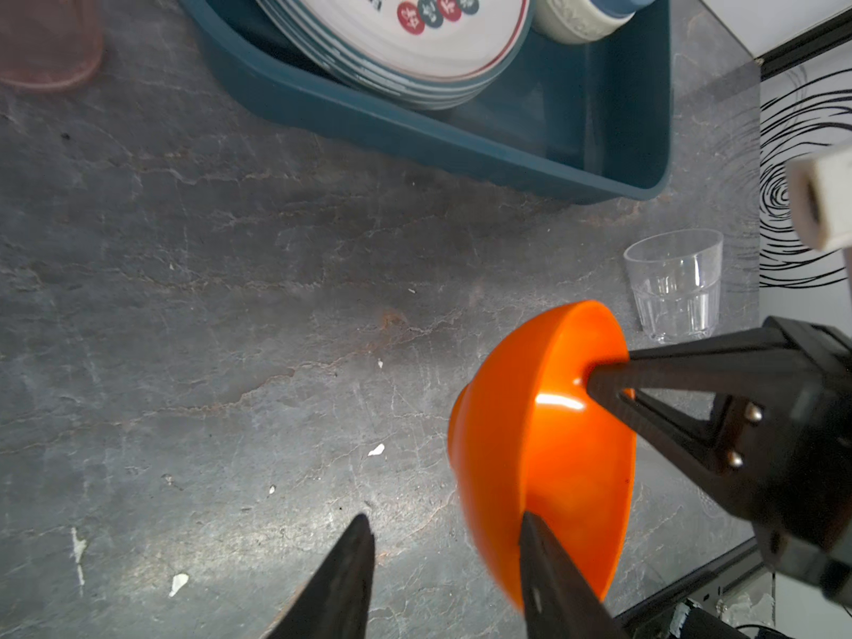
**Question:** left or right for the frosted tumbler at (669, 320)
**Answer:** Right.

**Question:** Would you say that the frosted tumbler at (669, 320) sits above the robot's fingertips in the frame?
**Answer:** Yes.

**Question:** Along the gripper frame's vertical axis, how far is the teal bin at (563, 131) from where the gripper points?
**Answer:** Up by 90 mm.

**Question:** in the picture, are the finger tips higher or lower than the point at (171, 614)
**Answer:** Higher.

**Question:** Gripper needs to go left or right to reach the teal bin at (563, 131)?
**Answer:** Right.

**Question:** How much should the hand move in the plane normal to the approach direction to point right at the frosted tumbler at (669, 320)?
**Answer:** Right by 229 mm and down by 70 mm.

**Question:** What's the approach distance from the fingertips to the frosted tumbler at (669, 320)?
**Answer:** 261 mm.

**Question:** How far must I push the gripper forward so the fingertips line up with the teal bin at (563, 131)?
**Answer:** 310 mm.

